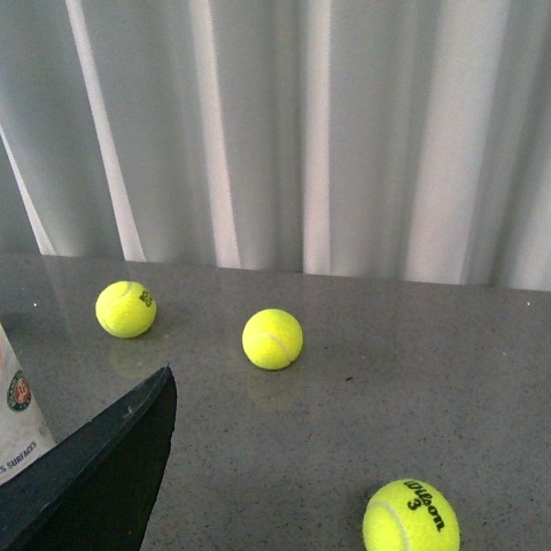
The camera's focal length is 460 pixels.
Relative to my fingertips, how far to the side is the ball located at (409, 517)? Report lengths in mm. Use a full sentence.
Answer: Measured left/right from the fingertips, the ball located at (409, 517) sits 49 mm to the right.
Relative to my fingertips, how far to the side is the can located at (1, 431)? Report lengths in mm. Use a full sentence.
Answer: Measured left/right from the fingertips, the can located at (1, 431) sits 208 mm to the left.
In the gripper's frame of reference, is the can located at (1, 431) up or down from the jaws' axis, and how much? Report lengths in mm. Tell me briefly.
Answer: Go 153 mm down.
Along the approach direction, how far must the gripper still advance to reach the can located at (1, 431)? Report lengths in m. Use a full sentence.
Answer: The forward distance from the fingertips along the gripper's axis to the can located at (1, 431) is 0.121 m.
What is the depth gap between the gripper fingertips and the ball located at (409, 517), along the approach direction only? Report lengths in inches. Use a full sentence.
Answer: In the pointing direction, the distance still to close between the jaws and the ball located at (409, 517) is 4.2 in.
